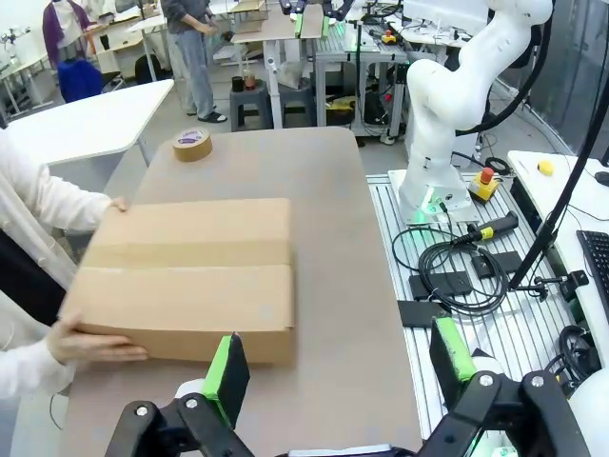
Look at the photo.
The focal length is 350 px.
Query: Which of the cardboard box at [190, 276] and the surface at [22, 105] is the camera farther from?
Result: Farther: the surface at [22, 105]
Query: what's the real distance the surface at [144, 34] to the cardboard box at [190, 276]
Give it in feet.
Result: It comes to 11.5 ft.
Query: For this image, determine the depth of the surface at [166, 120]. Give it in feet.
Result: About 9.3 ft.
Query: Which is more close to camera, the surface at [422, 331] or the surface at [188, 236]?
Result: the surface at [188, 236]
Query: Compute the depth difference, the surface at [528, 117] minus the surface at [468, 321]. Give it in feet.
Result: Looks like 7.0 ft.
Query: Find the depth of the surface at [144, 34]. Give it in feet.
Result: Roughly 9.4 ft from the viewpoint.
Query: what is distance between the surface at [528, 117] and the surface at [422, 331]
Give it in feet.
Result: They're about 10.7 ft apart.
